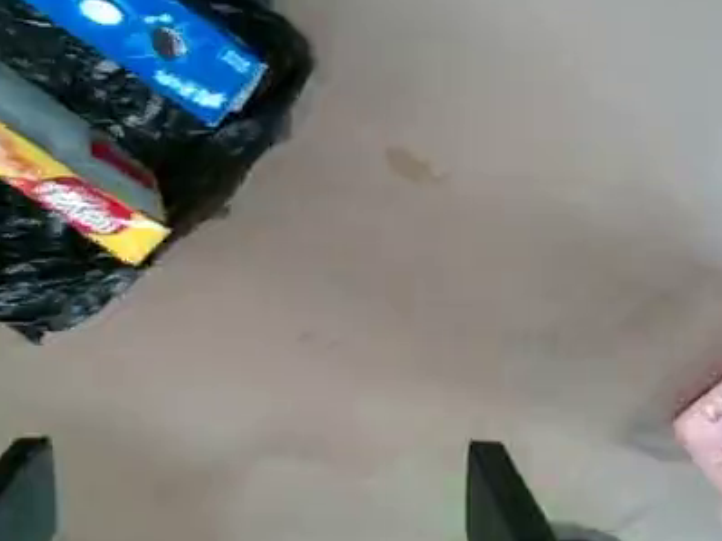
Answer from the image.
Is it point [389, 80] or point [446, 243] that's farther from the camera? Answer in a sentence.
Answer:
Between point [446, 243] and point [389, 80], the one that lies farther from the camera is point [446, 243].
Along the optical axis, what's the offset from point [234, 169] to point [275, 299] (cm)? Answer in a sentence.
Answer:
The offset in depth of point [275, 299] relative to point [234, 169] is 16.5cm.
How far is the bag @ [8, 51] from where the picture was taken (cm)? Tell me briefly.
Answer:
The photo places the bag @ [8, 51] at a depth of 43.5cm.
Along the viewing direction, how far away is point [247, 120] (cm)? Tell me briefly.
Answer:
The z-distance from the camera to point [247, 120] is 48.0cm.
